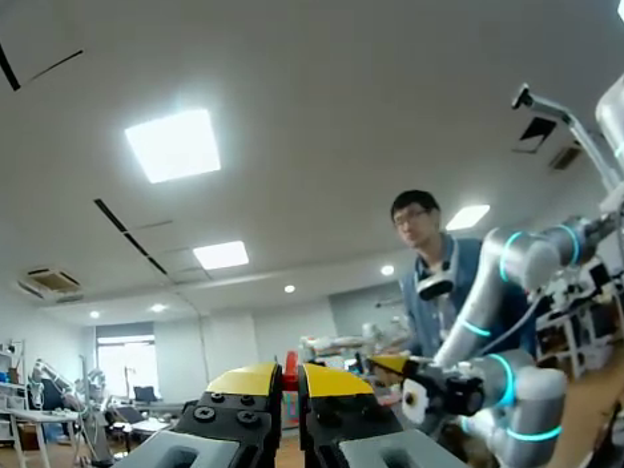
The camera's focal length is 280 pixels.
- Say the depth of pixel (x=327, y=245). Measure in metres.
= 3.81
- I want to know how far pixel (x=197, y=362) is from pixel (x=205, y=230). Measure in metres.
= 3.11
- For this image, is the camera closer to pixel (x=286, y=225) or not, when compared with pixel (x=111, y=387)?
= Yep.
- What distance is there between pixel (x=286, y=225) and pixel (x=116, y=331) (metres)?
= 4.55
- Say which is more distant from the camera: pixel (x=205, y=230) or pixel (x=397, y=24).
= pixel (x=205, y=230)
- Range to pixel (x=197, y=362) (metres)?
= 4.49
- Looking at this photo, what's the depth of pixel (x=116, y=331) (metres)?
= 4.56
